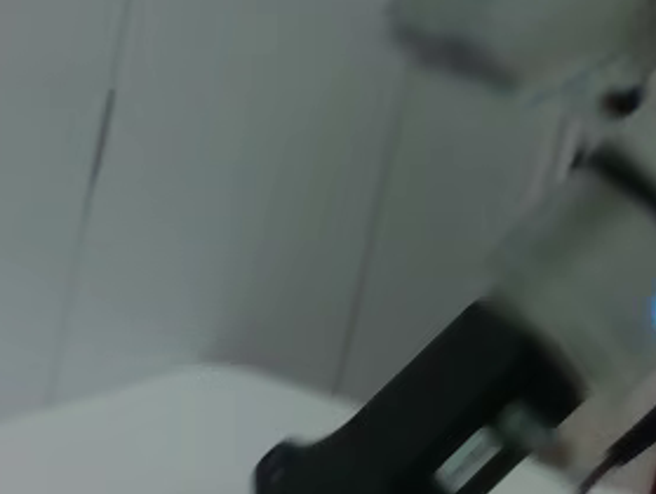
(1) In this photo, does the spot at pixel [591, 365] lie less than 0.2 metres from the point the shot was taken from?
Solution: No.
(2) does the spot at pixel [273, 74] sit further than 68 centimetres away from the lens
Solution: Yes.
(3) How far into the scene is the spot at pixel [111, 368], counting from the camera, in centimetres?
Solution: 76.5 centimetres.
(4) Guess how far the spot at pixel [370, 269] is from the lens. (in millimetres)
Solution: 1080 millimetres.
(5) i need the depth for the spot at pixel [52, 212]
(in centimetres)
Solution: 67.5 centimetres.
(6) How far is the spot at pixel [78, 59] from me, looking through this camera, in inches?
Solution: 26.1 inches.
